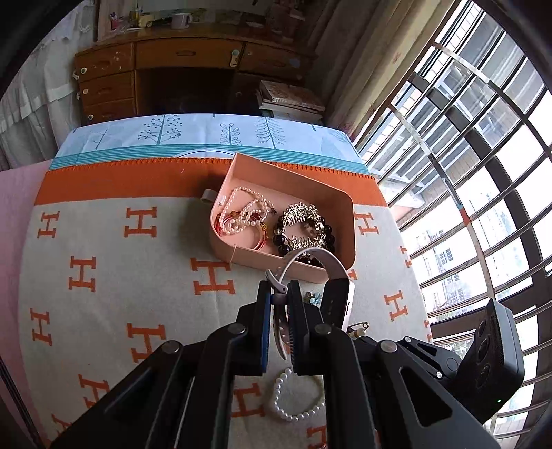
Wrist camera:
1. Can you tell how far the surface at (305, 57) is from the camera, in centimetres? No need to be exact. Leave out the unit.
72
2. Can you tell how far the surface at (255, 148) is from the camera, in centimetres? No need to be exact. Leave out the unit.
35
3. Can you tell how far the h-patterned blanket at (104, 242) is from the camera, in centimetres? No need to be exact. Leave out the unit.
20
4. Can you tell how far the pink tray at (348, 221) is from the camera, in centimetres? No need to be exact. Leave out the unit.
28
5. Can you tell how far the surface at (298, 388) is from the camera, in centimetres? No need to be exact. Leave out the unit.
20
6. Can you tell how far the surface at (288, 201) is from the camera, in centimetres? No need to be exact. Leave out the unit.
31
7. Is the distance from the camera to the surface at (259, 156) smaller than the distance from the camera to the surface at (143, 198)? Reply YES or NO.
NO
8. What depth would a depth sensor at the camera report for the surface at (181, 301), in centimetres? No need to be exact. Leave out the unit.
21
